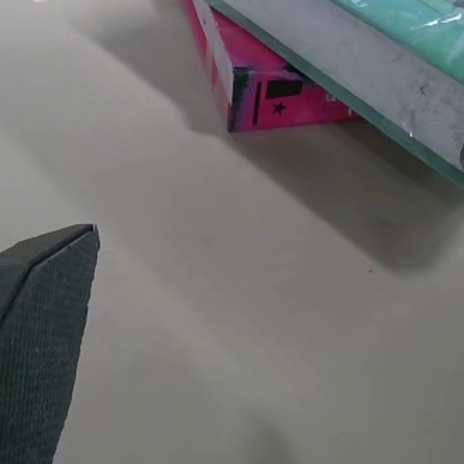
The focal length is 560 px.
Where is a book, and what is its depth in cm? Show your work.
Position in the image: (263, 92)
Edges: (222, 109), (268, 48)
Size in pixels = sqrt((268 - 222)**2 + (109 - 48)**2) = 76 px
True size ~ 2.7 cm
Distance = focal length * true size / size in pixels = 560 * 2.7 / 76 = 19.9 cm
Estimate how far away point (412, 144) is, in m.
0.17
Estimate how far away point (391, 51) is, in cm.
15.8
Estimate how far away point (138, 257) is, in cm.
16.1
